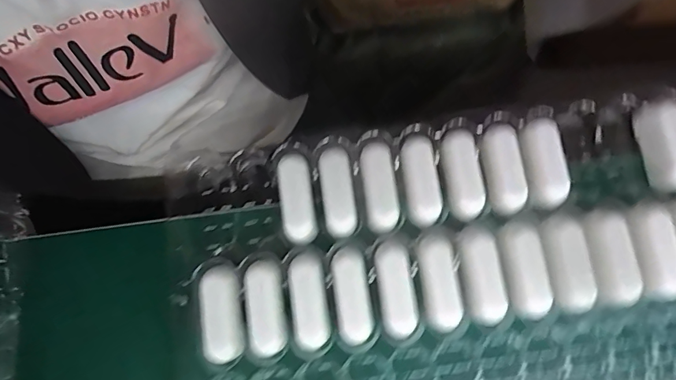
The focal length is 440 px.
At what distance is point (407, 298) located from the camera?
305 mm

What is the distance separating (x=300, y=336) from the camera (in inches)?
11.95

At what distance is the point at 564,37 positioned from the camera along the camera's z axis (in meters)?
0.954

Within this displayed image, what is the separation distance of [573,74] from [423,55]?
1.046ft

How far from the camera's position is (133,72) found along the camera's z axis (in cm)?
28.8

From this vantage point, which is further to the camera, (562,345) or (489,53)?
(489,53)

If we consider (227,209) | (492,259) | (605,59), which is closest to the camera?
(492,259)

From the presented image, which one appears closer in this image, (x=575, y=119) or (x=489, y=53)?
(x=575, y=119)

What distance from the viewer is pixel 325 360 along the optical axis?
31.6cm

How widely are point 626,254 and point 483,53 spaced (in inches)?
30.30

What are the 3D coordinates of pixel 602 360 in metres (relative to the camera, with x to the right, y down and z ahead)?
(0.186, 0.120, 0.312)

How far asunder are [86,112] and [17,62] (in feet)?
0.191

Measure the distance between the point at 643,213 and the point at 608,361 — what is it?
4.18 inches

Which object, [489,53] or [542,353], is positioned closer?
[542,353]

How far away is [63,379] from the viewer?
0.347 m

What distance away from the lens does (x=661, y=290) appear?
30.3cm

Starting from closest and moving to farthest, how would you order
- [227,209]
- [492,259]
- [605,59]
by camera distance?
1. [492,259]
2. [227,209]
3. [605,59]

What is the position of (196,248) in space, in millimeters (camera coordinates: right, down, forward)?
(-106, 44, 331)

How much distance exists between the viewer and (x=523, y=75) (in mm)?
962

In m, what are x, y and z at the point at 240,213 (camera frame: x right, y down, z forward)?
(-0.075, 0.018, 0.339)

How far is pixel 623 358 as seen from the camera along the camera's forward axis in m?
0.314

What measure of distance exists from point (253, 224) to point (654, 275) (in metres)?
0.285

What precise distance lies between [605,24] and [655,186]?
27.85 inches
